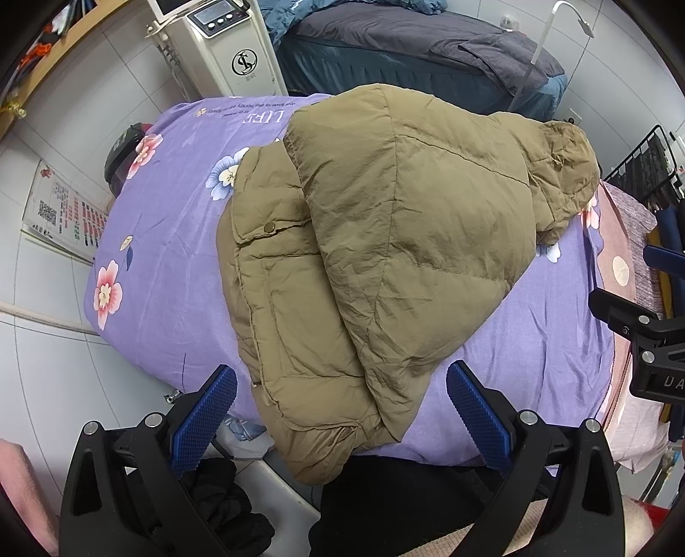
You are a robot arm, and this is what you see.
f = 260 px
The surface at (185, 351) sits 37.7 cm from the camera.
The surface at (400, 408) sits 25.3 cm from the camera.
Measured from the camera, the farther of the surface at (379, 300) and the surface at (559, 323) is the surface at (559, 323).
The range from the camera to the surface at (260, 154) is 38.7 cm.
